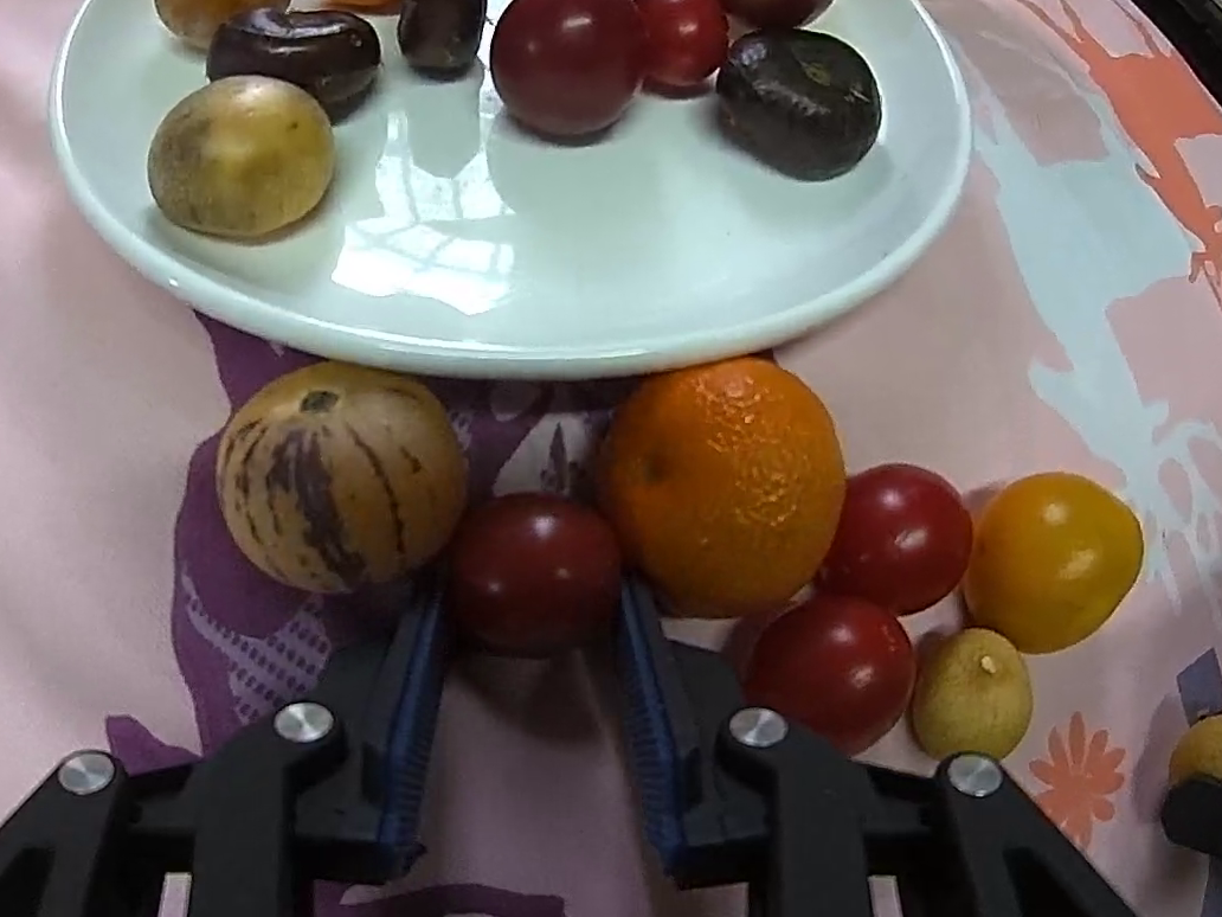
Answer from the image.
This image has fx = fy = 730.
[INFO] the red tomato/the white plate closer to camera: red tomato
[INFO] width (the red tomato) (mm): 28
